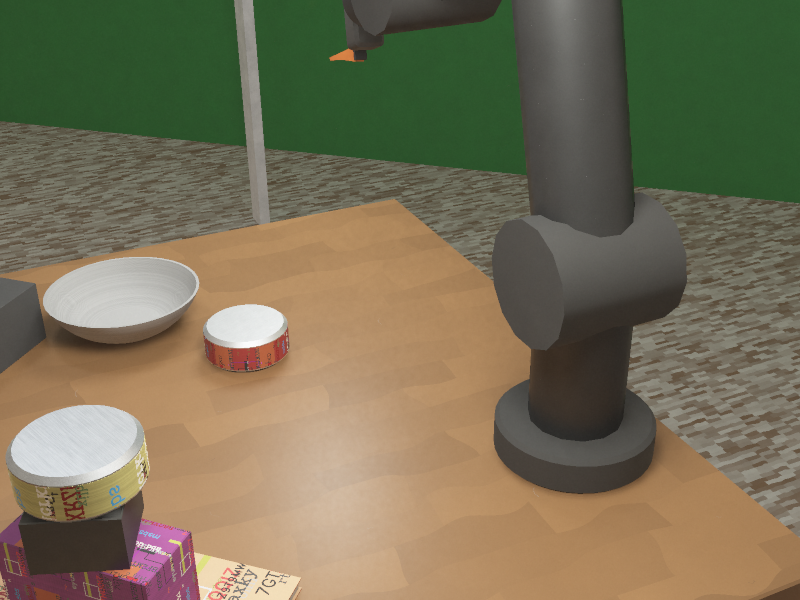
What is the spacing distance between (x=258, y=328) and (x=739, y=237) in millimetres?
2794

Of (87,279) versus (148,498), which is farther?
(87,279)

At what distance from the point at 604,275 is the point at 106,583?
410 mm

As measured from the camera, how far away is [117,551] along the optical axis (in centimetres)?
65.4

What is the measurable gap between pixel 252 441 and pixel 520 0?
443mm

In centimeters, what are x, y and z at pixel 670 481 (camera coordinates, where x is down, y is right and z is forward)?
(15.2, 22.7, 86.9)

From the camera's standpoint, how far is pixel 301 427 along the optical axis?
94.4 cm

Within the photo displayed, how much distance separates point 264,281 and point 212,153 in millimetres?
3193

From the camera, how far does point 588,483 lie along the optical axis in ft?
2.778

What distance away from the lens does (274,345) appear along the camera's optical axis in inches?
40.33

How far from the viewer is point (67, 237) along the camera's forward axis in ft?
11.702

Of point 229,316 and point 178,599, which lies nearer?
point 178,599

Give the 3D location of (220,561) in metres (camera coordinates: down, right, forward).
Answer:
(0.196, -0.134, 0.776)

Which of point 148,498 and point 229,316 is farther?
point 229,316

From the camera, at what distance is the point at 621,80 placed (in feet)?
2.521

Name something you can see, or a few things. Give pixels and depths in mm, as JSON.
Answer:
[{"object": "bowl", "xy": [122, 298], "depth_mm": 1150}]

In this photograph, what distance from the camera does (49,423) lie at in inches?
26.43

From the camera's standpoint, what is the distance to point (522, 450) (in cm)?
85.8
